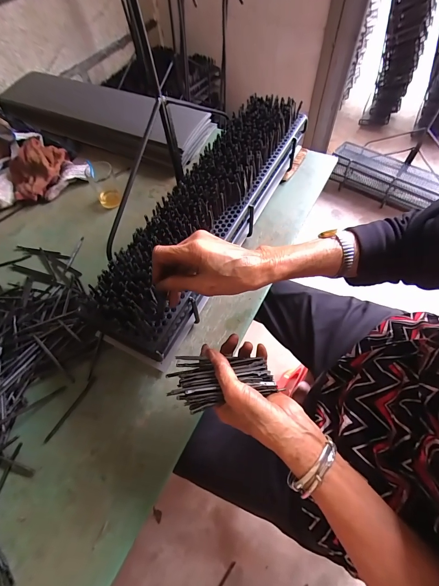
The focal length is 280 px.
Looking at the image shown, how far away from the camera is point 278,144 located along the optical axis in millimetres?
578

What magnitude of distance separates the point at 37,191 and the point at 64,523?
2.122 ft

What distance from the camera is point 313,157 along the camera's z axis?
70.0 centimetres

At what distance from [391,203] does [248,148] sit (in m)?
1.218

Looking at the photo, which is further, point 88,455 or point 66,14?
point 66,14

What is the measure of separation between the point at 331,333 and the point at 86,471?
448 mm

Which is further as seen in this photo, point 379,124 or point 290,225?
point 379,124

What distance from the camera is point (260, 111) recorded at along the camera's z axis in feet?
1.947

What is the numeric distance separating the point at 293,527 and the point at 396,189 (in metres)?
1.430

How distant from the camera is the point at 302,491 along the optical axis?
26.9cm

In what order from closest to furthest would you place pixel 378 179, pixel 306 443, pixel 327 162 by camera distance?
pixel 306 443
pixel 327 162
pixel 378 179

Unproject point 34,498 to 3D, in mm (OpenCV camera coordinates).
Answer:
(-246, 272, 377)

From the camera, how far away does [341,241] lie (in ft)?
1.158

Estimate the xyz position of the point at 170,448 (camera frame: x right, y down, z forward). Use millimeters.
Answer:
(-69, 218, 398)

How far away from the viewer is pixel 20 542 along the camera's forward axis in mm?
352

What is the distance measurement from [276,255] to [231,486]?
38.6 centimetres

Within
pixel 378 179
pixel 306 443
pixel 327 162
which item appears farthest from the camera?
pixel 378 179

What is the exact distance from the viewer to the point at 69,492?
0.377 metres

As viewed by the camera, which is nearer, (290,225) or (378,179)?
(290,225)

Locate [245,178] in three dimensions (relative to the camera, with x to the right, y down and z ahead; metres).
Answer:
(0.046, -0.199, 0.494)

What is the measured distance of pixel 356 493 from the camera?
0.260 metres

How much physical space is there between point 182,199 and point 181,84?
36.42 inches

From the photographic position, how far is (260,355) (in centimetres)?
36.5
